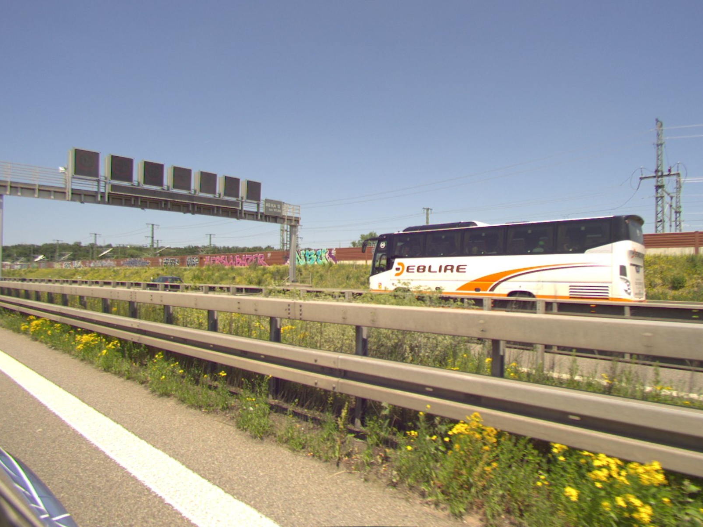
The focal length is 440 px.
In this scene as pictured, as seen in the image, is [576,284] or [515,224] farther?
[515,224]

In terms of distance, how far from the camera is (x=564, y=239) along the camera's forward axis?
1362cm

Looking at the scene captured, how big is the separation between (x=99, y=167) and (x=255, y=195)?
1077cm

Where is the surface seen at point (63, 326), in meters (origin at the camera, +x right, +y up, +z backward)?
(-6.17, -1.33, -9.73)

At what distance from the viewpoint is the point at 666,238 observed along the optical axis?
11723 mm

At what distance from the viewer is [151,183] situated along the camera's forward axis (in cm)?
2952

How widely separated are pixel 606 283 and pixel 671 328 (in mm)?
11878

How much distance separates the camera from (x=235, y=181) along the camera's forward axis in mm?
33704

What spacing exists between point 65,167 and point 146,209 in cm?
491

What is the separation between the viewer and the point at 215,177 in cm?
3284

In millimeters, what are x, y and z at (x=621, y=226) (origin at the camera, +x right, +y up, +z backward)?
(7923, 1063, -12525)

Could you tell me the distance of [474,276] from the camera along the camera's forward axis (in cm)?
1564

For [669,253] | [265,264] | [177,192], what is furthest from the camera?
[265,264]

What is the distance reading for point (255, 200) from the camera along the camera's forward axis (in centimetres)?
3465

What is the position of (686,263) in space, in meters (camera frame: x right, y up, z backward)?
(8.95, -0.01, -11.32)

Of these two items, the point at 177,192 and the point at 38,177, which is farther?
the point at 177,192

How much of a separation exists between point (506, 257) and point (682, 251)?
4975 millimetres

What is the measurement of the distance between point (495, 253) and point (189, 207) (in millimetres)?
23517

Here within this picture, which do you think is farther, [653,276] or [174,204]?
[174,204]

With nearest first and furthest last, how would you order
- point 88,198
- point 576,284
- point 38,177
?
point 576,284 < point 38,177 < point 88,198

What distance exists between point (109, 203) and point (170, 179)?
395 cm

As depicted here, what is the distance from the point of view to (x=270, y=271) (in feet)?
203

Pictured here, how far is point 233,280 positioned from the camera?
60.7 m
